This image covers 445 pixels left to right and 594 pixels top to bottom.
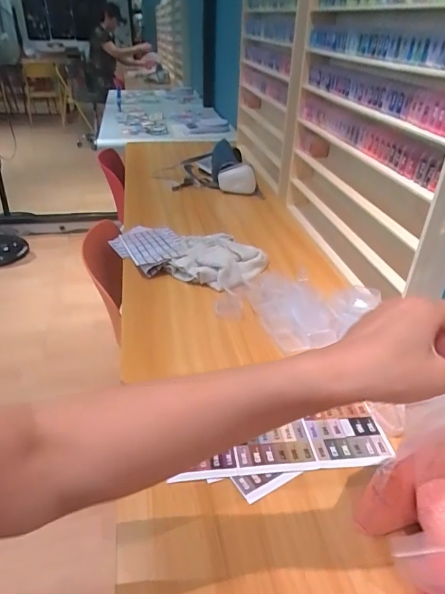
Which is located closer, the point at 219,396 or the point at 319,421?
the point at 219,396

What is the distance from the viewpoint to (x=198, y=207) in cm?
125.3

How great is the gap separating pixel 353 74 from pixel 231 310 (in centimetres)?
47.6

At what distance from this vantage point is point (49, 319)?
6.768 feet

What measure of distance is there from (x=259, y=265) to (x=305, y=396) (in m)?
0.58

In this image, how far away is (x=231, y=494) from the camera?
0.45 meters

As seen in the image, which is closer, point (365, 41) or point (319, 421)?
point (319, 421)

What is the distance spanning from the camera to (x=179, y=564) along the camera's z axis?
1.270 feet

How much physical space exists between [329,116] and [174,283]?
459 millimetres

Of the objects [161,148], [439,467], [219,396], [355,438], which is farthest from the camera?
[161,148]

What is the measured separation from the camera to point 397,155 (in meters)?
0.67

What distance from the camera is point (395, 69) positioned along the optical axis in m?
0.66

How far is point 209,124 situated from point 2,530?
183.8 cm

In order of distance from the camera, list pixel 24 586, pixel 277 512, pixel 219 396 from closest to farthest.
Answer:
pixel 219 396
pixel 277 512
pixel 24 586

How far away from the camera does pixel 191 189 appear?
124.1 cm

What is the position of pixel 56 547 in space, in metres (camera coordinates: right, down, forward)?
(-0.426, 0.639, 1.069)

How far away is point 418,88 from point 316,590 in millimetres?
640

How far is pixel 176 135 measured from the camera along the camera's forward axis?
6.136 feet

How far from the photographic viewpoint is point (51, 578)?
1.03 metres

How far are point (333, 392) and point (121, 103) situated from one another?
7.489ft

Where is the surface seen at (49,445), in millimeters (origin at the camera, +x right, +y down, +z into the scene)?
(-113, 98, 276)

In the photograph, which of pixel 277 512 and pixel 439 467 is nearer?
pixel 439 467

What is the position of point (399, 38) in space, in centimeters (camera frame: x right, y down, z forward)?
(26.2, -38.3, 64.9)
